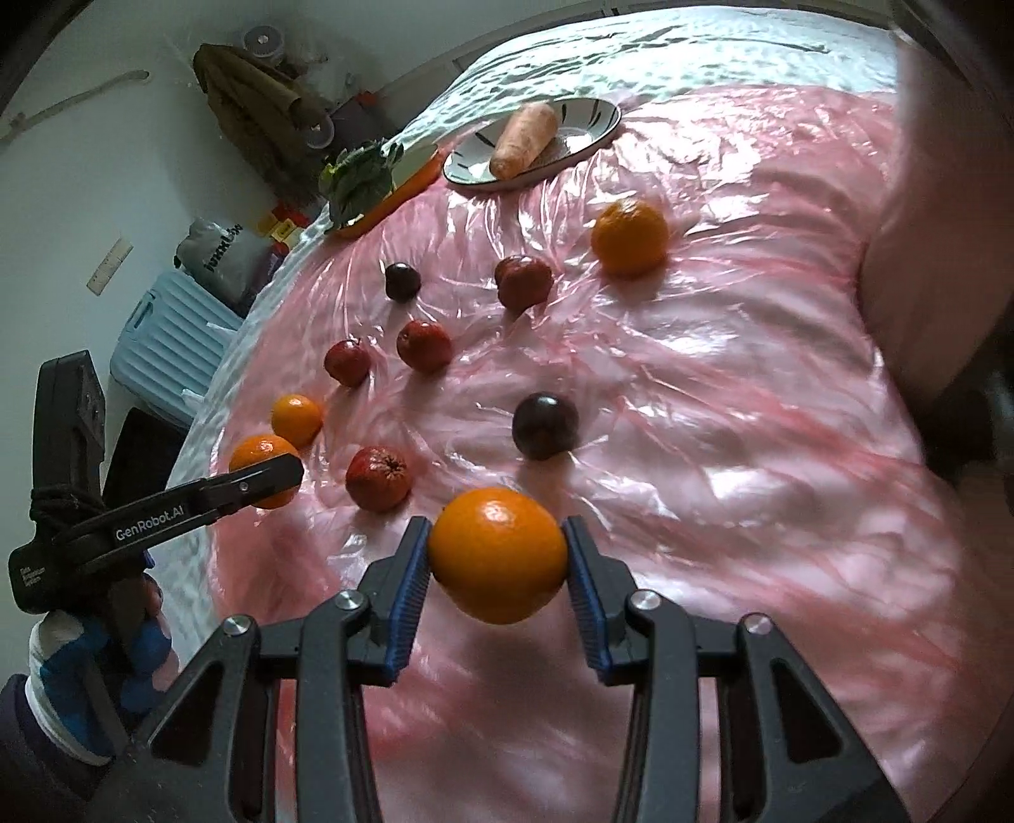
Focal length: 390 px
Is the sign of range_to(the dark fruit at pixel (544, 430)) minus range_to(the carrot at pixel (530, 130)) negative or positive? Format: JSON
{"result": "negative"}

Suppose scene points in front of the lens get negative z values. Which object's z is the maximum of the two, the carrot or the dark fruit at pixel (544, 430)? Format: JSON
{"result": "the dark fruit"}

